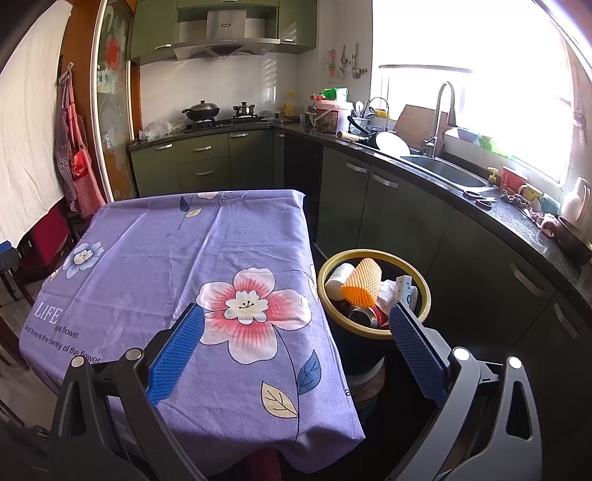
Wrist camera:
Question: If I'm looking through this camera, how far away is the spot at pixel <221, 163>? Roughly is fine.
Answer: 182 cm

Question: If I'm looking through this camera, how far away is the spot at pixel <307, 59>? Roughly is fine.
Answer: 180 cm

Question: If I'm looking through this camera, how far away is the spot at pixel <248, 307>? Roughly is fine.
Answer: 32 cm

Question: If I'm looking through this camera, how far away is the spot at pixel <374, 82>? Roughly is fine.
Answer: 131 cm

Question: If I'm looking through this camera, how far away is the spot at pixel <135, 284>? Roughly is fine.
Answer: 34 cm

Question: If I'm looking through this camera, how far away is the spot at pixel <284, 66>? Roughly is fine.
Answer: 194 cm

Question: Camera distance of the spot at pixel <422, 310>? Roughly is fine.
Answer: 36 cm

